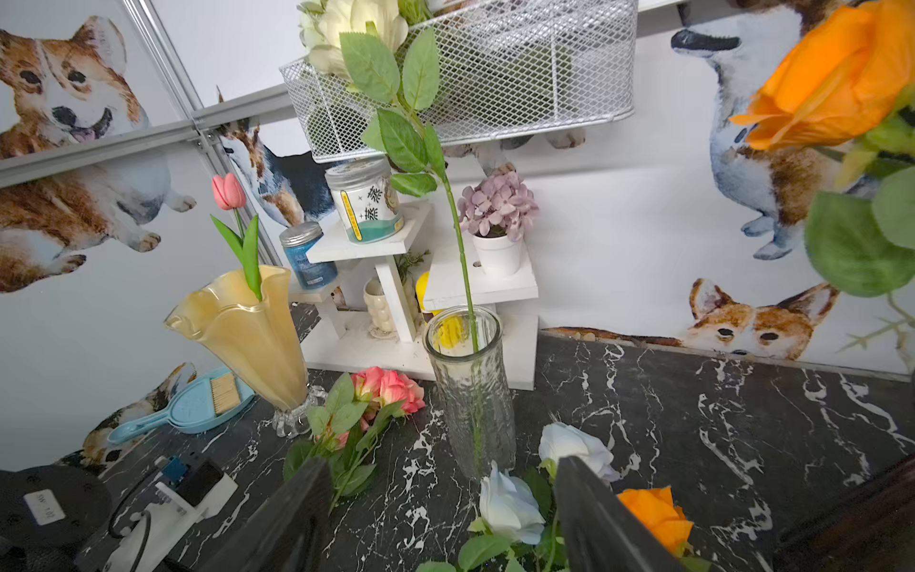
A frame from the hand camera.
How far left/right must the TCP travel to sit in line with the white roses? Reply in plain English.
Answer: The lateral shift required before the jaws line up with the white roses is 0.061 meters to the right.
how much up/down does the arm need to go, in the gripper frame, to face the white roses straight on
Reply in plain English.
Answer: To bring the jaws onto the white roses vertically in the wrist view, the gripper should travel 0.215 meters down.
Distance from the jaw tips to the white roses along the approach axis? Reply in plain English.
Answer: In the gripper's forward direction, the gap from the tips to the white roses measures 0.122 meters.
